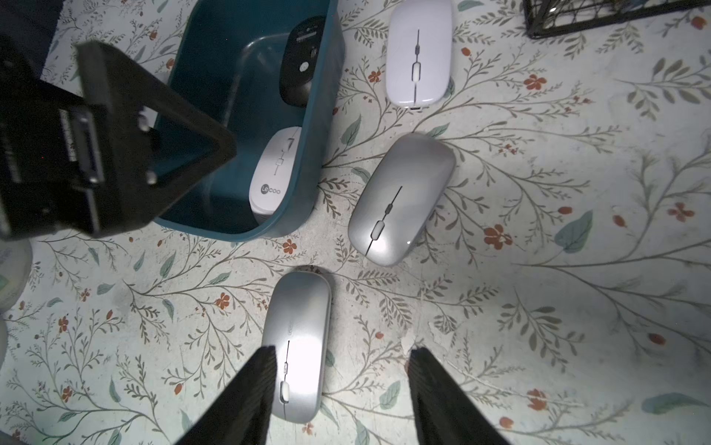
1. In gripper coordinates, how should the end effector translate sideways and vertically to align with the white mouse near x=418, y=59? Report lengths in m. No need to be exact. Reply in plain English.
The in-plane displacement from the gripper axis to the white mouse near x=418, y=59 amounts to 0.06m to the right and 0.11m up.
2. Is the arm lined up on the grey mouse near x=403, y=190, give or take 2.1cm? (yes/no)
no
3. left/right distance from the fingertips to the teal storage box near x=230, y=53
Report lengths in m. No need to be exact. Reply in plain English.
The lateral shift required before the jaws line up with the teal storage box near x=230, y=53 is 0.14m to the left.
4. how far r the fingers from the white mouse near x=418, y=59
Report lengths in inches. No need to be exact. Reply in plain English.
Distance from the claw tips to the white mouse near x=418, y=59 is estimated at 9in.
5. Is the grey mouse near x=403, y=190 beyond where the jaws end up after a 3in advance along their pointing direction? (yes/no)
yes
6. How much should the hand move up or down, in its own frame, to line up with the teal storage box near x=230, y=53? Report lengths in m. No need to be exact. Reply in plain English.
For the arm to point straight at the teal storage box near x=230, y=53, its up/down shift in the gripper's frame is 0.12m up.
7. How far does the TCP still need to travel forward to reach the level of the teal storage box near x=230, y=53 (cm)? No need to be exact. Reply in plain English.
Along the gripper's pointing direction, the teal storage box near x=230, y=53 lies ahead of the fingertips by 28cm.
